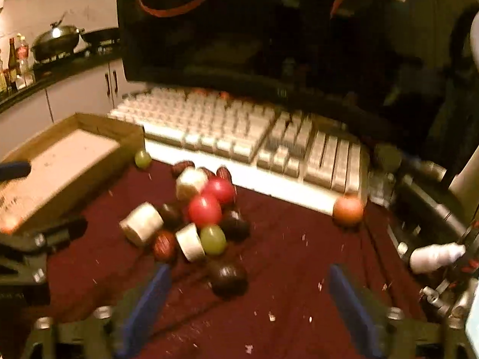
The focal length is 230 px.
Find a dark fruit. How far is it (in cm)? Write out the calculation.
Location: (228, 280)
Edges: (209, 280), (247, 275)
Apparent size = √((247 − 209)² + (280 − 275)²) = 38 px
True size ≈ 3.1 cm
Distance from the camera = focal length × true size / apparent size = 230 × 3.1 / 38 = 18.8 cm
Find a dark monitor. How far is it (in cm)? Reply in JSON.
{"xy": [387, 65], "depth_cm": 24.4}
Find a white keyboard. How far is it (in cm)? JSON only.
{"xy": [266, 151], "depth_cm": 30.8}
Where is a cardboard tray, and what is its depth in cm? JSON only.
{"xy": [83, 149], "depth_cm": 30.1}
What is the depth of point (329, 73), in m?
0.293
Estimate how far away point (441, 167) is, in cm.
30.6
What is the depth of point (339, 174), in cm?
28.2
